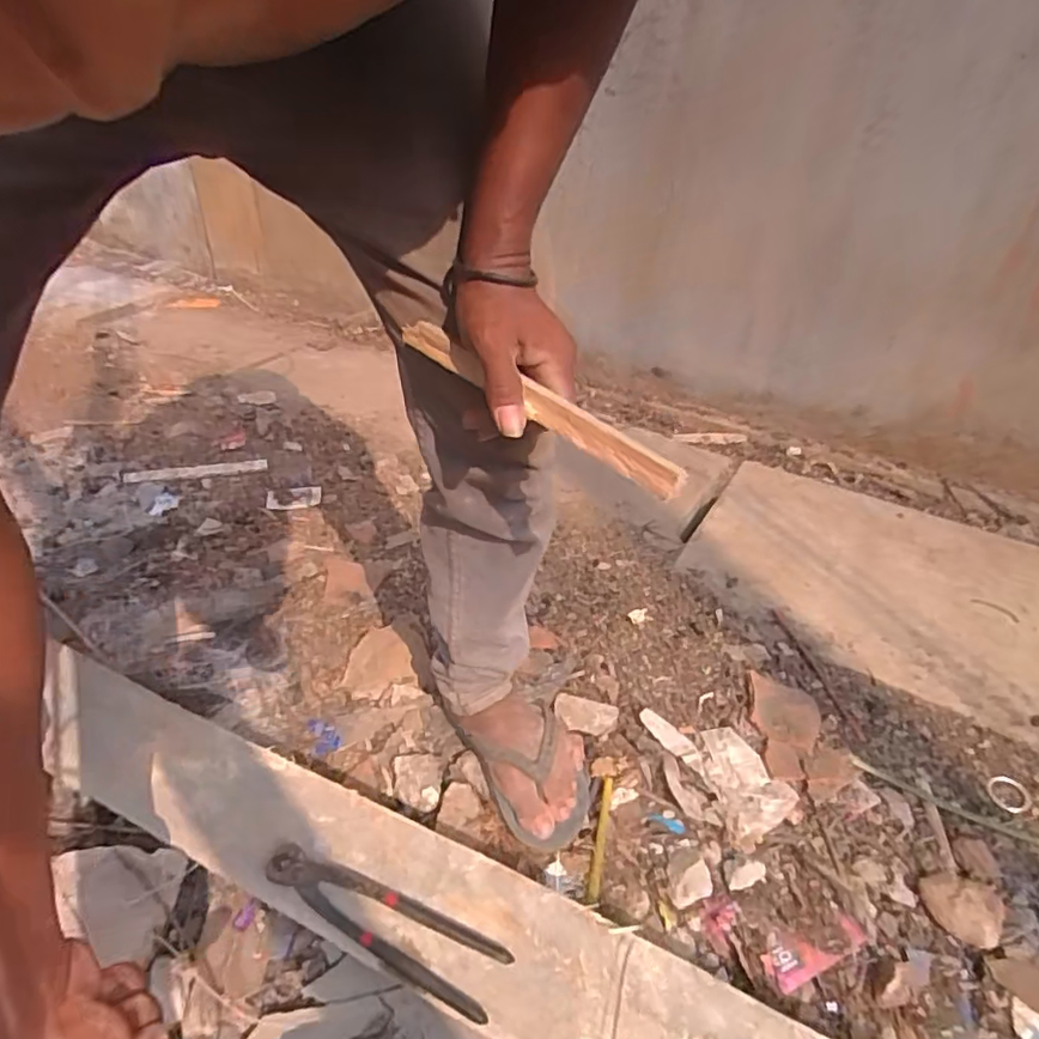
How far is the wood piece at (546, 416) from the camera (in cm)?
45.2
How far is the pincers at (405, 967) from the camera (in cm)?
60.8
